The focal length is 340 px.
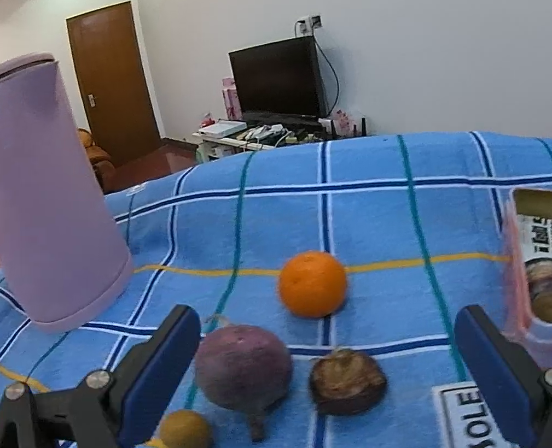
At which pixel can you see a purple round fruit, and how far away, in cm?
[244,370], 14.7 cm

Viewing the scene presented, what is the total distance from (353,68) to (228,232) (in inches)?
58.74

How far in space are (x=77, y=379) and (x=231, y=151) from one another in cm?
203.3

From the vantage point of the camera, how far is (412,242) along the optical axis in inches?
9.88

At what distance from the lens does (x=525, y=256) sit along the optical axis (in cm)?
20.5

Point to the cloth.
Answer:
(363, 204)

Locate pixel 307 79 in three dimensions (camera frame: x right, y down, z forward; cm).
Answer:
(14.7, -74.4, 160.7)

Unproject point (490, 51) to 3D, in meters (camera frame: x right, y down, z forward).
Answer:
(0.786, -0.661, 0.947)

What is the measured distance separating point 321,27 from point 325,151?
1.551m

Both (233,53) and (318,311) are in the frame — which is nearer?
(318,311)

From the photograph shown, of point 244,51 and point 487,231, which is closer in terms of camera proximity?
point 487,231

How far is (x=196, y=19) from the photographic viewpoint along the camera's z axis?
242.8 centimetres

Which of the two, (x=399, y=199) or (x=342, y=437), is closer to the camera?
(x=342, y=437)

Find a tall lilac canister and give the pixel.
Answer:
(35, 193)

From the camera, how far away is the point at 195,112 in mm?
3143

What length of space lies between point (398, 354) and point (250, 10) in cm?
227.8

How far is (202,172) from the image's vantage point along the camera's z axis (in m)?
0.352

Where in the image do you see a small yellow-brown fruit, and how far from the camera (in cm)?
(186, 431), 14.2 cm

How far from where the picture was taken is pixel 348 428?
0.144 m

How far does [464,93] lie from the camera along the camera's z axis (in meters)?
1.118

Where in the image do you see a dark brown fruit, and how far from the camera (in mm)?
(348,382), 149 mm

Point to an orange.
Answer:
(312, 284)

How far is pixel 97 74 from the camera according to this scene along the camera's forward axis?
136.15 inches
